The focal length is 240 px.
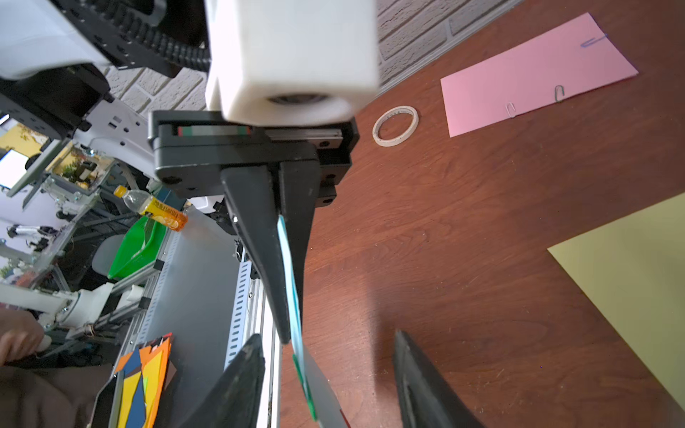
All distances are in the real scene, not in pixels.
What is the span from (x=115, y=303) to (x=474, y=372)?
39.05 inches

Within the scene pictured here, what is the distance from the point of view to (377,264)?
360 millimetres

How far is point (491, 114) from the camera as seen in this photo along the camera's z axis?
1.219 ft

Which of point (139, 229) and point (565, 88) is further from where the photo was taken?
point (139, 229)

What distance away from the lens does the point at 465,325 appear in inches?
10.54

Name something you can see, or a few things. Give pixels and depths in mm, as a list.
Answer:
- pink sheet (533,74): 364 mm

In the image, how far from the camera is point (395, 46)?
22.24 inches

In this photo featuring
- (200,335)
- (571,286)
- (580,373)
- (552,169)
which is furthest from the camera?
(200,335)

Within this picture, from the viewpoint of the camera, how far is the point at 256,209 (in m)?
0.122

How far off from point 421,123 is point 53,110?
0.522 meters

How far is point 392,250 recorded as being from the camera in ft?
1.175

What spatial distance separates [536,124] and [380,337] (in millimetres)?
341

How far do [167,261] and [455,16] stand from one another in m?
0.980

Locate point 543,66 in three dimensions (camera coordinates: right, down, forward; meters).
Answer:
(0.321, -0.201, 0.361)

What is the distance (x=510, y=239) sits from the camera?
28.3 cm

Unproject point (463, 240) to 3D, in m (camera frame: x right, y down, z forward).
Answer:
(0.172, 0.036, 0.310)

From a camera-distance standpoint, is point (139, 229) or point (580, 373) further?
point (139, 229)

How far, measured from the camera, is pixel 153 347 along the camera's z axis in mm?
543
